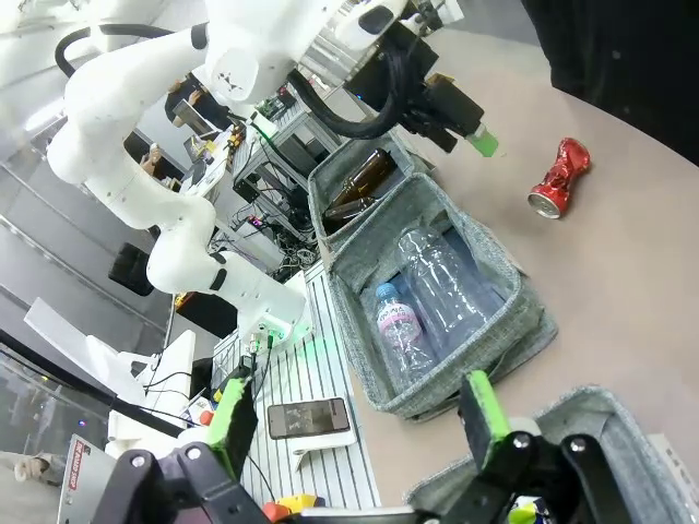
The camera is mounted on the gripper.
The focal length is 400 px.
**In this photo, does pixel (37,195) lie less than 2000 mm from the point the shot was taken from?
(A) Yes
(B) No**
B

**Hey, which is nearer the camera, pixel (216,150) or pixel (518,188)?
(A) pixel (518,188)
(B) pixel (216,150)**
A

**Which is the far one, pixel (501,382) or pixel (429,301)?
(A) pixel (429,301)
(B) pixel (501,382)**
A

**Tell me the distance between the camera and pixel (388,280).
(A) 2866 mm
(B) 1357 mm
(C) 642 mm**
C

**Calculate the distance from pixel (518,188) to pixel (429,301).
(A) 117 mm
(B) 230 mm**
B

**Pixel (37,195) is how far from pixel (388,280)?
(A) 4513 mm
(B) 8827 mm
(C) 33767 mm
(D) 17265 mm**
A

**What's the camera depth reading for pixel (64,328)?
(A) 1039 mm
(B) 650 mm**
A

